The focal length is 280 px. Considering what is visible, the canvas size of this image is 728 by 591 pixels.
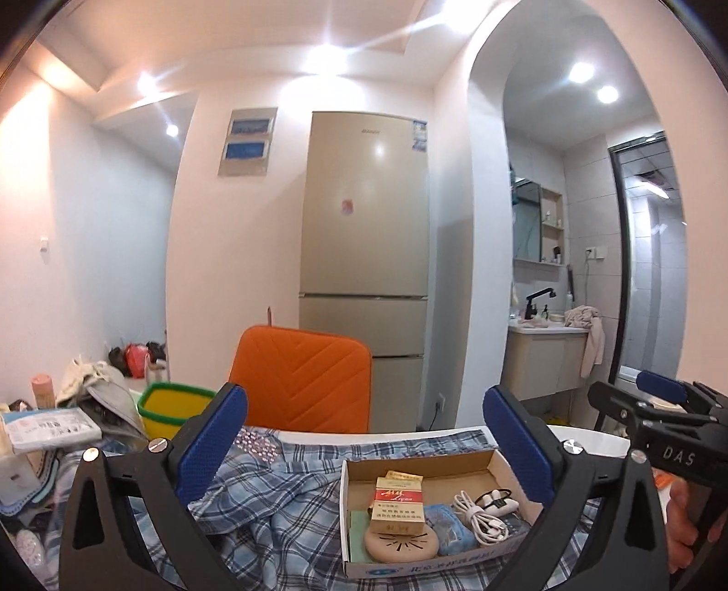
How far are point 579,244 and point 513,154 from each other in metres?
0.876

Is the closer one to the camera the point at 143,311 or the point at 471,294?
the point at 471,294

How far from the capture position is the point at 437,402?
1540 mm

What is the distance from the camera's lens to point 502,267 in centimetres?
128.2

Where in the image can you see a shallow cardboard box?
(438, 461)

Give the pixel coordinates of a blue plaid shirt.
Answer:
(273, 497)

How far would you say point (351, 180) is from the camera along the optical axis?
1.083m

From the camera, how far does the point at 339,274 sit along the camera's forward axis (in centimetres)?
109.9

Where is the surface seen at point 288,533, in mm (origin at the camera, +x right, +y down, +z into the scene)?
(-86, 268, 223)

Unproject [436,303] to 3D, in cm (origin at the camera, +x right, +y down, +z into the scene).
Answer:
(44.0, 5.0, 167.9)

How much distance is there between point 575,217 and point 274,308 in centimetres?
235.3

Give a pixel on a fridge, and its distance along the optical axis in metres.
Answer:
[365, 237], 1.105 metres

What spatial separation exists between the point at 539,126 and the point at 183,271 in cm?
275.5

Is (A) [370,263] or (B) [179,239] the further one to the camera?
(B) [179,239]

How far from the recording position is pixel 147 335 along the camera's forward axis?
2524 mm

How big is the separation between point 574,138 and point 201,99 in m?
2.886

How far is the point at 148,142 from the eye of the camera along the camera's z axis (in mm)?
1941

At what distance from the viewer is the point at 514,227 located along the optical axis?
5.714 feet

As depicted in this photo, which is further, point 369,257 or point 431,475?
point 369,257

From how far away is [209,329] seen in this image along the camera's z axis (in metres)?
1.513
